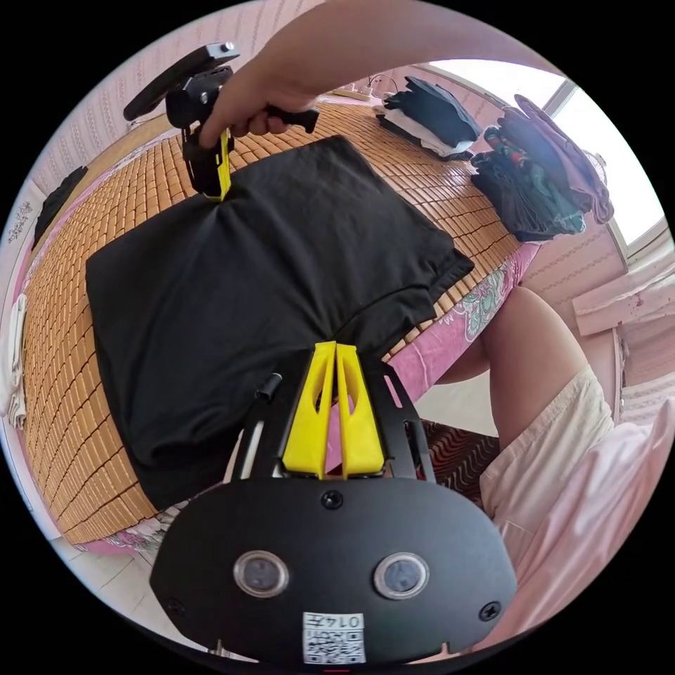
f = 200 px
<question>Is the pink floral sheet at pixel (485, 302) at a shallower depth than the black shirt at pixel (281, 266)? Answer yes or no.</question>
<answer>No</answer>
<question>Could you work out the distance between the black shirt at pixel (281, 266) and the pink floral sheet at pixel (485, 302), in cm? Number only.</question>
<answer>35</answer>
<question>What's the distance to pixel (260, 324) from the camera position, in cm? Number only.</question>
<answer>20</answer>
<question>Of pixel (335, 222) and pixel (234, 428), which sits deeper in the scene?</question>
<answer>pixel (335, 222)</answer>
